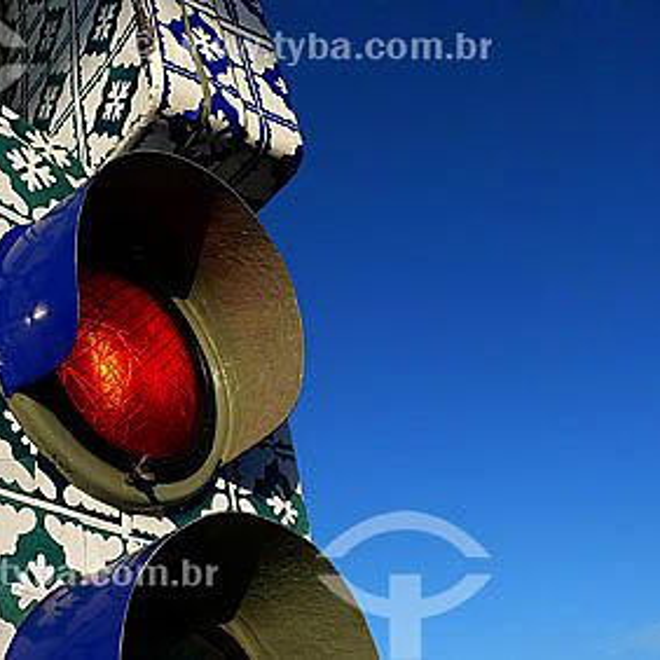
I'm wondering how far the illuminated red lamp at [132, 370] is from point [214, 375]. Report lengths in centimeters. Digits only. 11.3
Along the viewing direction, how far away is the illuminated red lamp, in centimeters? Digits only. 98.8
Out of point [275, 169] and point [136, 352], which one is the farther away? point [275, 169]
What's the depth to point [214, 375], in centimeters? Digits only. 107.0
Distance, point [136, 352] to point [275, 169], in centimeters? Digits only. 32.1
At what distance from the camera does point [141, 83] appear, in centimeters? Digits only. 111.9
